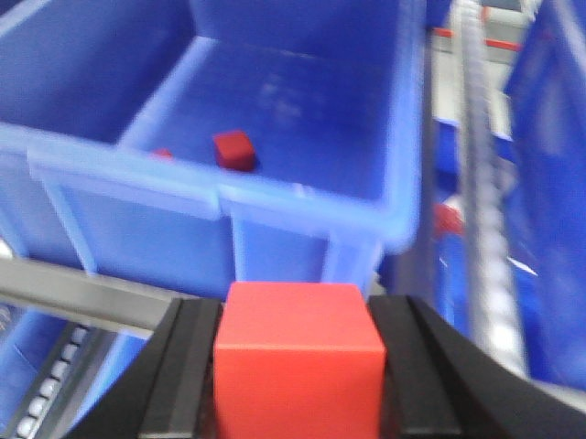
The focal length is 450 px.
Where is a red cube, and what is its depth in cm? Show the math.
Position in the image: (298, 360)
Opposite edges: (213, 360), (385, 360)
Apparent size = 385 - 213 = 172 px
True size ~ 3.4 cm
Depth = focal length * true size / apparent size = 450 * 3.4 / 172 = 8.9 cm
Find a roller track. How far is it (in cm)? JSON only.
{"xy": [481, 184], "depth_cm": 56.7}
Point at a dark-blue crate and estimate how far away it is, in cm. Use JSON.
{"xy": [385, 214], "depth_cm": 26.8}
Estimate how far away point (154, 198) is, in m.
0.299
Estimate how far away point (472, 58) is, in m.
0.770
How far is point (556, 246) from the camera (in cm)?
40.6
